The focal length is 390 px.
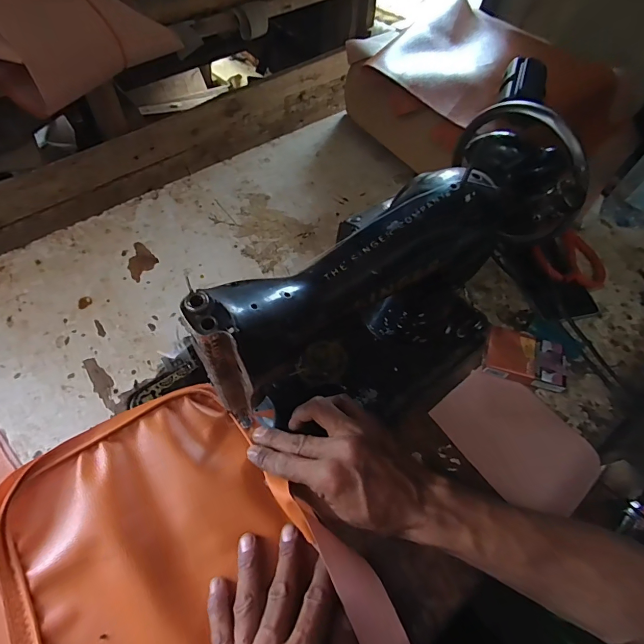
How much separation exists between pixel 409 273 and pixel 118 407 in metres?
0.308

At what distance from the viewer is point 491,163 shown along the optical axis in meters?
0.349

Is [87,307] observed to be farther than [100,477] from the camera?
Yes

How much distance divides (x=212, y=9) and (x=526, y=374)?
0.614 meters

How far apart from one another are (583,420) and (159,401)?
0.436 meters

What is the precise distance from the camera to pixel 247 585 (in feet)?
1.000

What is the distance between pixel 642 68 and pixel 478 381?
0.547m

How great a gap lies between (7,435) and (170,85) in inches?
42.79

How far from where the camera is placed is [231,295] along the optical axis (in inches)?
9.71

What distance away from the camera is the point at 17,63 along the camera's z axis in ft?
1.273

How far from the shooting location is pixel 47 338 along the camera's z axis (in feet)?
1.384

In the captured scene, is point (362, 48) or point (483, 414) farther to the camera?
point (362, 48)

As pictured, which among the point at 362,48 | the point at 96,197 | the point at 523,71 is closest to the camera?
the point at 523,71

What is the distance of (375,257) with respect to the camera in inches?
11.33

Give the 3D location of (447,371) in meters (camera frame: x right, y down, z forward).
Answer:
(0.139, 0.055, 0.434)

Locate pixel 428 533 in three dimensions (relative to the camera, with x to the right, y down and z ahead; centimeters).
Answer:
(8.4, 16.7, 31.1)

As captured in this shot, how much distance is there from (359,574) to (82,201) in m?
0.614

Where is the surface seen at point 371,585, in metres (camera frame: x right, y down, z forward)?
(0.039, 0.204, 0.305)

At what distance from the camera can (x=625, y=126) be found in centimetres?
63.0

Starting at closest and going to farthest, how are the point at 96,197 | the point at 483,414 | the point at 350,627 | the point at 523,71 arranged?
the point at 350,627
the point at 483,414
the point at 523,71
the point at 96,197

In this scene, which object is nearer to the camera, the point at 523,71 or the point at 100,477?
the point at 100,477

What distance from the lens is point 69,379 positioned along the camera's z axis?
1.316 feet

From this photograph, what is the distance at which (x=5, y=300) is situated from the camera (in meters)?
0.440
